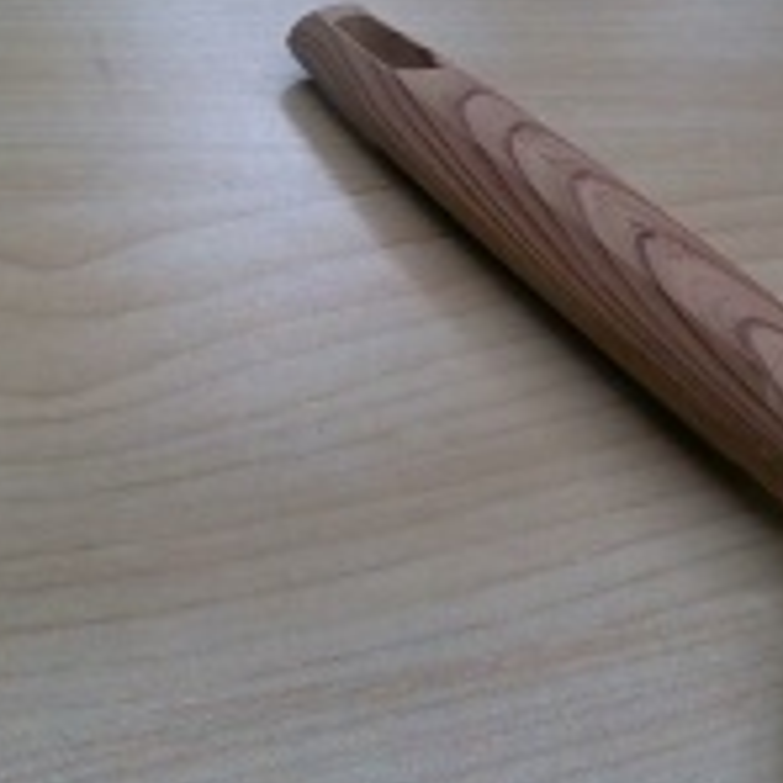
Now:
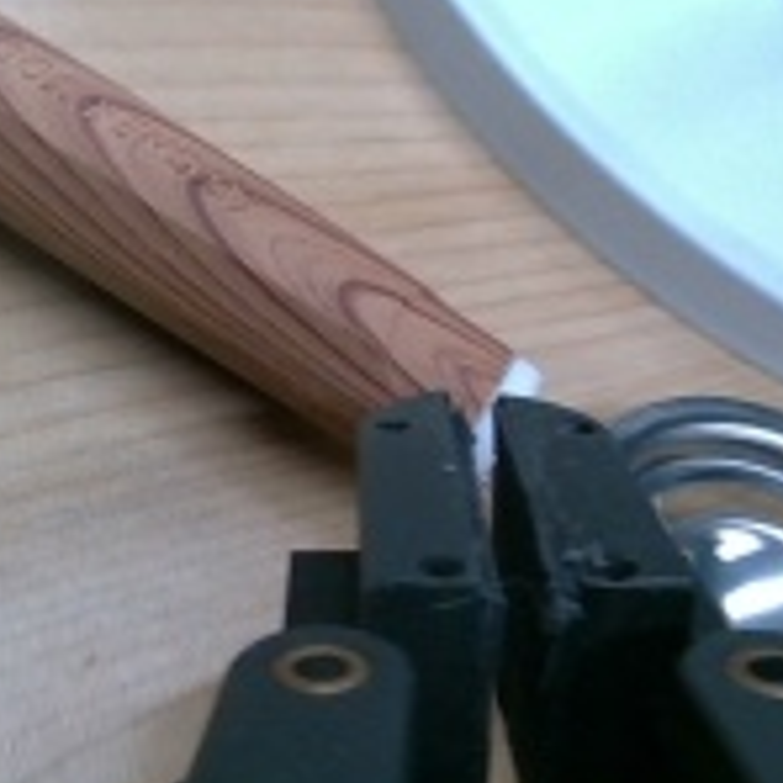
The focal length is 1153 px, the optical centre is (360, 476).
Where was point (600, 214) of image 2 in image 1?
out of view
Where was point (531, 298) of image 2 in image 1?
out of view
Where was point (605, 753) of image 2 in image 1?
out of view
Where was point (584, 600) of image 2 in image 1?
moved
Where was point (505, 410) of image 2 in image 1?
on the gripper
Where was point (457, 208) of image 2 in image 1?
out of view
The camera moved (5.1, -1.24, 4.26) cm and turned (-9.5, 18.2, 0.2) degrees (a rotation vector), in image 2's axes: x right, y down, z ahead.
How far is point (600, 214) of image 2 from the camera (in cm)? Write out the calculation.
Match in image 1: out of view, so can't triangulate
Depth by eye ~ 17.3 cm
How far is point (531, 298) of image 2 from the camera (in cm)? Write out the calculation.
Match in image 1: out of view, so can't triangulate
Depth by eye ~ 16.6 cm
